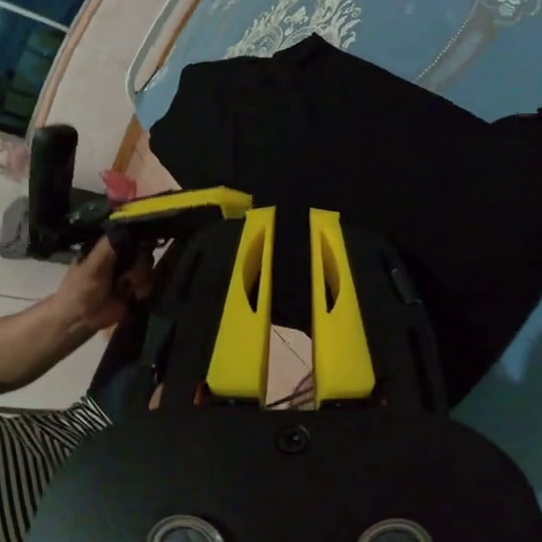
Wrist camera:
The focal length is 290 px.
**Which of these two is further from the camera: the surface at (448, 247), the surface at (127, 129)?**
The surface at (127, 129).

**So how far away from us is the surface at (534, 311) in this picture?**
About 204 millimeters.

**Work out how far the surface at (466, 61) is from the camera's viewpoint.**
About 257 millimeters.

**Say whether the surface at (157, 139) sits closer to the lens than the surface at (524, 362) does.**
No.

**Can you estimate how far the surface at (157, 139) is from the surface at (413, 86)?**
About 704 millimeters.

